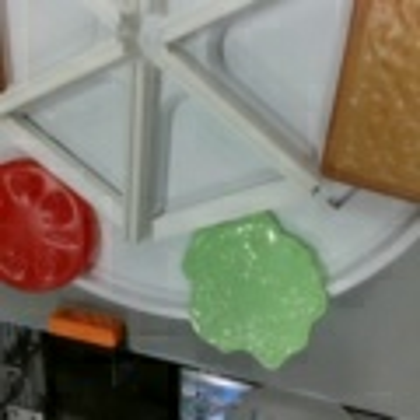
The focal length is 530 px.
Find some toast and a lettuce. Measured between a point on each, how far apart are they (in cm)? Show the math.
Toast: pixel (379, 96), depth ≈ 19.1 cm
Lettuce: pixel (257, 288), depth ≈ 24.6 cm
Gap in the image plane ≈ 8.6 cm
Depth gap = 24.6 - 19.1 = 5.5 cm
Total distance = √(gap in the image plane² + depth gap²) = √(8.6² + 5.5²) = 10.2 cm
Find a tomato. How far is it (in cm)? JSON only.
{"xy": [43, 225], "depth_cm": 26.9}
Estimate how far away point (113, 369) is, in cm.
41.3
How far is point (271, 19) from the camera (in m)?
0.206
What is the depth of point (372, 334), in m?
0.344
